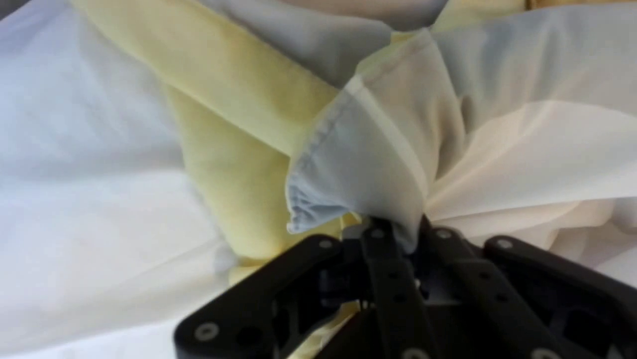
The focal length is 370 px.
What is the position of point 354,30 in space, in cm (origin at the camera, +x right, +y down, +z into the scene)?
(1.8, -8.1, 19.7)

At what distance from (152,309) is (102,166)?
0.391 ft

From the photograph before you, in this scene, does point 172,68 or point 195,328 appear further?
point 172,68

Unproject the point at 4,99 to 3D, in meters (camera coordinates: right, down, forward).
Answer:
(-0.190, -0.049, 0.220)

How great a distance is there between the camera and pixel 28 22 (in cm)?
21.6

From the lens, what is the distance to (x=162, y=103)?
0.245 m

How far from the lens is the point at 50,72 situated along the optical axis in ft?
0.730

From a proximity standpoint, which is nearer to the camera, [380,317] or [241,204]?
[380,317]

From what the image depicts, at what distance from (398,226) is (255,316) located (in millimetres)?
67

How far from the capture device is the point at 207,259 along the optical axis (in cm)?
29.0

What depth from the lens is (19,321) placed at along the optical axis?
26.0 cm

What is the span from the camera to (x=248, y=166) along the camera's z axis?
22.8 cm

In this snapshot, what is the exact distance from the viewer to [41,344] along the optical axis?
10.61 inches

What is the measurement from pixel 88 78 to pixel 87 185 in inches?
2.78

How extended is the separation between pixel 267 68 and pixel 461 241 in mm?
128

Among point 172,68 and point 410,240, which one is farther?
point 172,68

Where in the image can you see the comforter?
(371, 164)

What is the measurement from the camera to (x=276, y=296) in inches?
3.76
